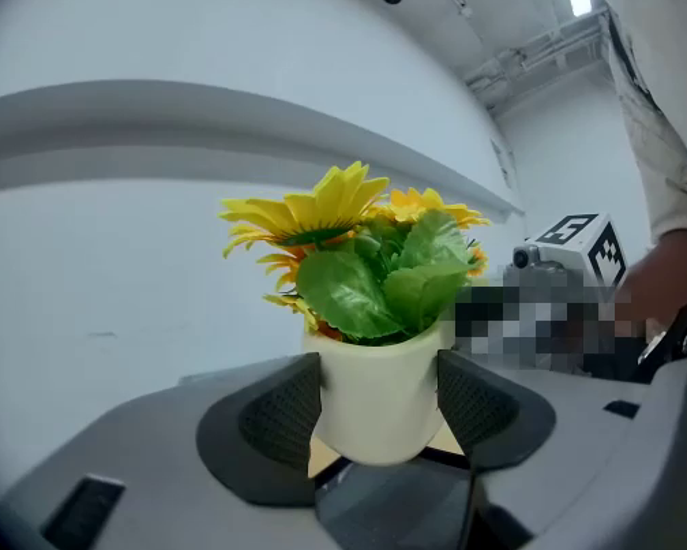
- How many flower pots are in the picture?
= Just one.
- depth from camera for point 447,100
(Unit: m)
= 1.000
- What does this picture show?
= A gripper with two dark jaws is holding a white pot of yellow flowers with green leaves in a pale room, with a person's arm and a white block with black-and-white markers at the right.
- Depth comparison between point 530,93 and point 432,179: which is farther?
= point 530,93
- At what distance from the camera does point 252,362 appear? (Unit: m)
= 0.488
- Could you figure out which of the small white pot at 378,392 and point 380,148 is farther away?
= point 380,148
